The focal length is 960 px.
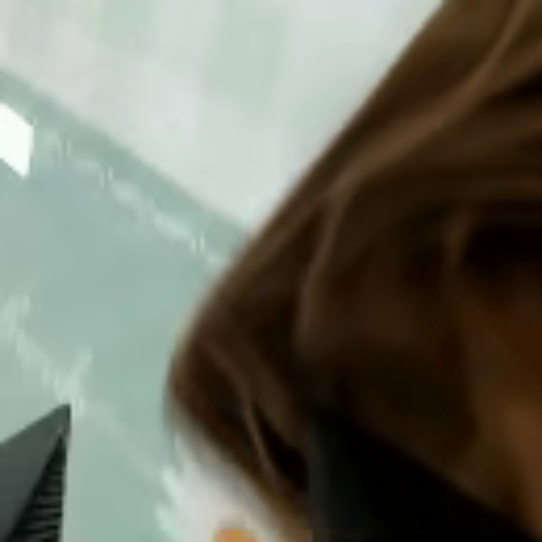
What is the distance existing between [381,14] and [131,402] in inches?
8.59

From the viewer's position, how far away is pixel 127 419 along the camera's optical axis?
421 mm

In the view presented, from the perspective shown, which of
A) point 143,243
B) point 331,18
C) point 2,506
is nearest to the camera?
point 2,506

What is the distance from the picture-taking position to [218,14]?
320mm

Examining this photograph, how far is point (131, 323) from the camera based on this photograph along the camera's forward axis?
1.327ft

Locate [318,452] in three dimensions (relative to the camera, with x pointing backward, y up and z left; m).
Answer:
(-0.182, -0.034, -0.009)

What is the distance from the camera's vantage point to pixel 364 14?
0.269 metres

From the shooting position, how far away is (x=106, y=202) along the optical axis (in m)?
0.403

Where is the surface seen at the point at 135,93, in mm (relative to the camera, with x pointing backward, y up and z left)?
(-369, 69, 53)

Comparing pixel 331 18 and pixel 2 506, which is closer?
pixel 2 506

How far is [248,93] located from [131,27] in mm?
76

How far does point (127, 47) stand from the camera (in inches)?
14.49

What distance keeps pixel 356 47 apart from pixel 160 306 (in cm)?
15.1

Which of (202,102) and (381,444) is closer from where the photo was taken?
(381,444)

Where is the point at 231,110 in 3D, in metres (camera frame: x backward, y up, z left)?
(-0.324, 0.055, 0.013)

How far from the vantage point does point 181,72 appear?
34.3 centimetres

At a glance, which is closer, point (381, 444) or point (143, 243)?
point (381, 444)

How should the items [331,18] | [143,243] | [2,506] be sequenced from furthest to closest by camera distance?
1. [143,243]
2. [331,18]
3. [2,506]

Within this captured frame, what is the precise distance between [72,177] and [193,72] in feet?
0.359

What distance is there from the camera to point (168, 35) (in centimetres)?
34.5

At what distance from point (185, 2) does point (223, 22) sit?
23mm

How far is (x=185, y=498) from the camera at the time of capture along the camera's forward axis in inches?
15.44
